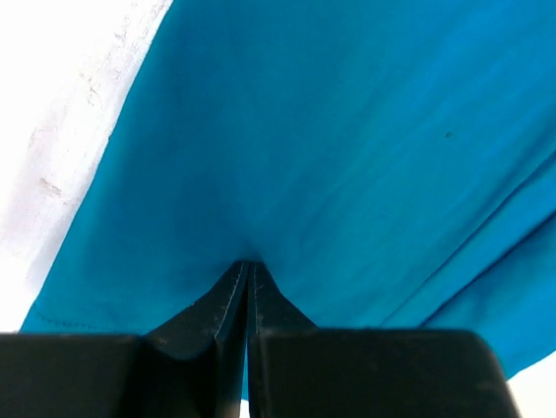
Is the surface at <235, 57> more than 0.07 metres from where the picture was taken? yes
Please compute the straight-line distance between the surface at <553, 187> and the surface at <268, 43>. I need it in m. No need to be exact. They're about 0.12 metres apart.
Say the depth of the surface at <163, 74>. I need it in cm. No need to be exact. Roughly 11 centimetres from the viewpoint.
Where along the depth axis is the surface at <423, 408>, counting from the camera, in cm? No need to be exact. About 3 centimetres.
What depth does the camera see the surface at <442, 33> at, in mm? Depth: 111 millimetres.
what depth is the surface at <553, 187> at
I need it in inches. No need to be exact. It's about 6 inches away.
